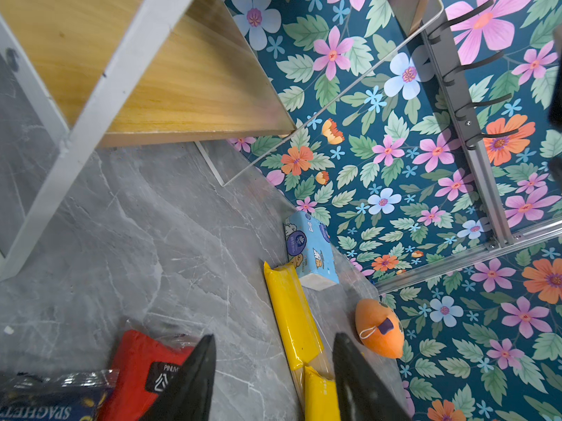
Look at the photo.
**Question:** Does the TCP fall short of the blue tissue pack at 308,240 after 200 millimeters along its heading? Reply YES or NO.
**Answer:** YES

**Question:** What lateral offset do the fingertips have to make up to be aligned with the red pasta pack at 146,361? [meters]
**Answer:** 0.107 meters left

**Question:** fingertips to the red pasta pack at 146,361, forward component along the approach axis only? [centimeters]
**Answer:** 6.4 centimeters

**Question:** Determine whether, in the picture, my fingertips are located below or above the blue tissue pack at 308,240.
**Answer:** Below

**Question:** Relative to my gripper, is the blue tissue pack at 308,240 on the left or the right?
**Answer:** Right

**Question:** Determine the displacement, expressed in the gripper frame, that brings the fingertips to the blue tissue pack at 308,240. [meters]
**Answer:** 0.066 meters right; 0.165 meters down; 0.329 meters forward

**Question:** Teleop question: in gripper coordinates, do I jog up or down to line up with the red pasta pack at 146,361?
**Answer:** Down

